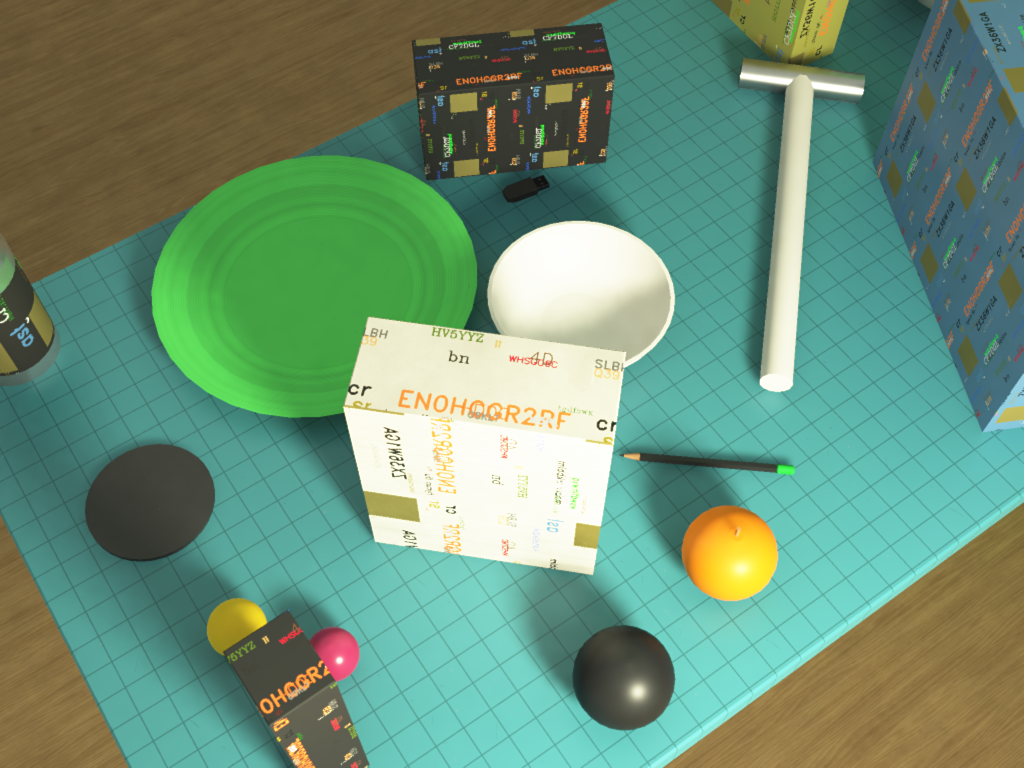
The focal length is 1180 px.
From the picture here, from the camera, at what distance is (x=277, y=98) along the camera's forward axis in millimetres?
2392

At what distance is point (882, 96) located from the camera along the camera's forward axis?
1.09 meters

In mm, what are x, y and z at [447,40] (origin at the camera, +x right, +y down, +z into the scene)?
(-53, -284, 979)

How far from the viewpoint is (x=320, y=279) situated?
0.98 metres

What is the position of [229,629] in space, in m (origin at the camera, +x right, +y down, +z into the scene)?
(-0.187, 0.162, 0.783)

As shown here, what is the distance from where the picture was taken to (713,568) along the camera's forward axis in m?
0.79

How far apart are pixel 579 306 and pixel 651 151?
0.607ft

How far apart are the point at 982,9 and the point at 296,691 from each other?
0.67 metres

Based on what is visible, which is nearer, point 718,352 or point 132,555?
point 132,555

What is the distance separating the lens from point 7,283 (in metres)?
0.85

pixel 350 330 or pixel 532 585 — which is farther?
pixel 350 330

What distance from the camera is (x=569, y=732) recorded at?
787 millimetres

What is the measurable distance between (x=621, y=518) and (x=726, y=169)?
13.95 inches

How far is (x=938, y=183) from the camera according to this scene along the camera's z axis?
926 millimetres

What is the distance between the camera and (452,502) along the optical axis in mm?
780

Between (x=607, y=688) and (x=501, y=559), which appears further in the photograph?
(x=501, y=559)

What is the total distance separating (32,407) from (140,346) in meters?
0.09

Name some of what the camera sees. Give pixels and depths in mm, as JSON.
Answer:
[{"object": "hammer", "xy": [791, 197], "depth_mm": 995}, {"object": "box", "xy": [484, 441], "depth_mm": 700}]
